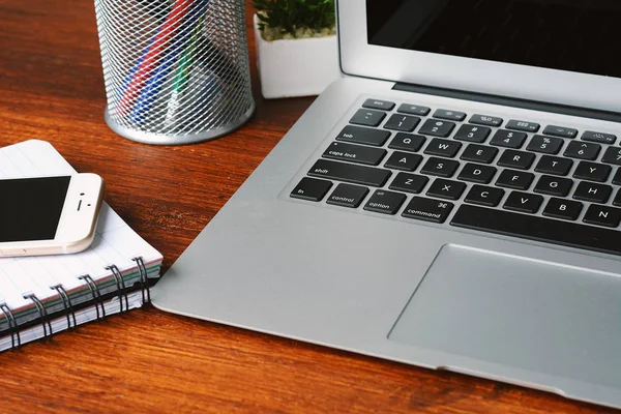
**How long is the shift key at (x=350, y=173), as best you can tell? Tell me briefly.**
Around 1.5 inches, longest side.

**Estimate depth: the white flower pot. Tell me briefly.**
About 30.3 inches from the camera.

